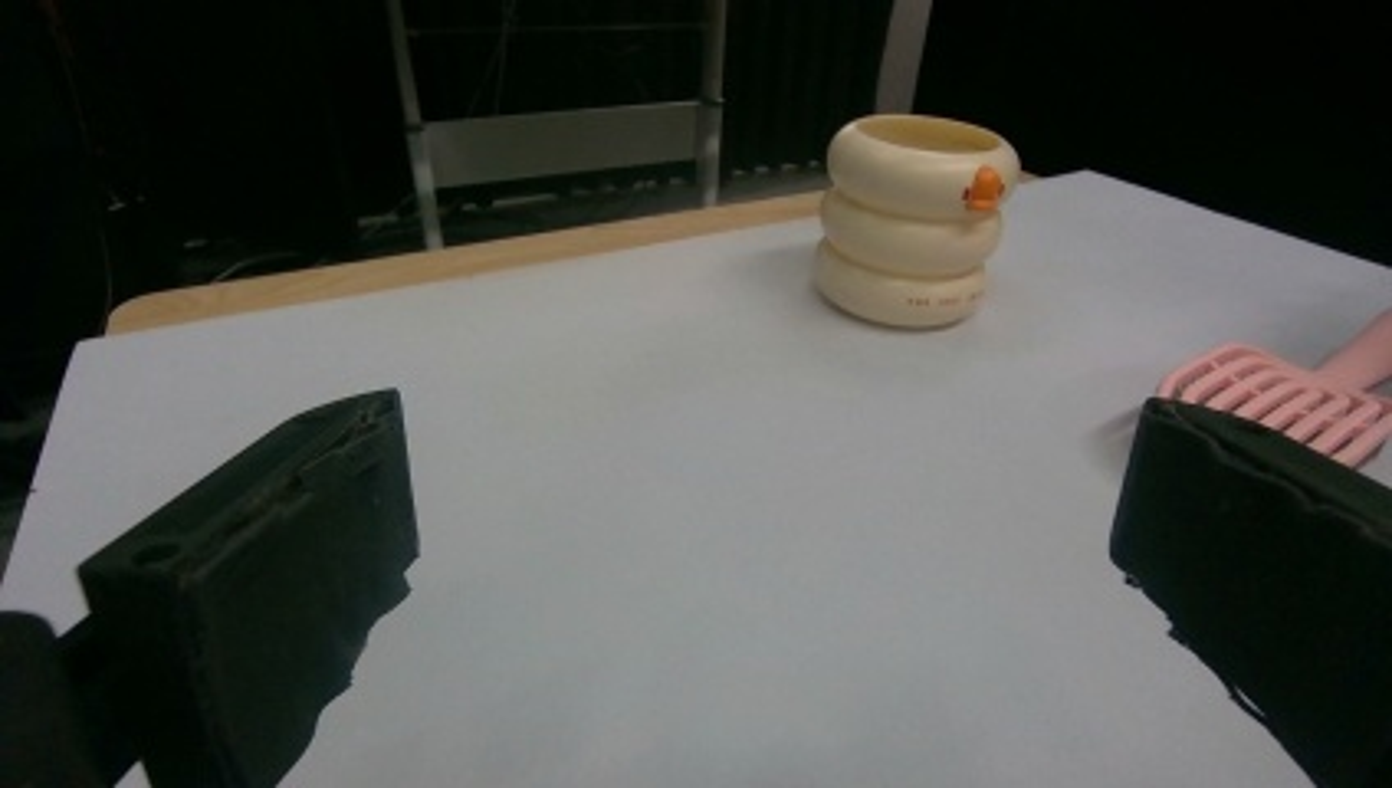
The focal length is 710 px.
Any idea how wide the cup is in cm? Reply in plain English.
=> Measured across, the cup comes to 9.5 centimetres.
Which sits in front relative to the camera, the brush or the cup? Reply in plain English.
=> When the brush and the cup are compared by distance to the camera, the closer is the brush.
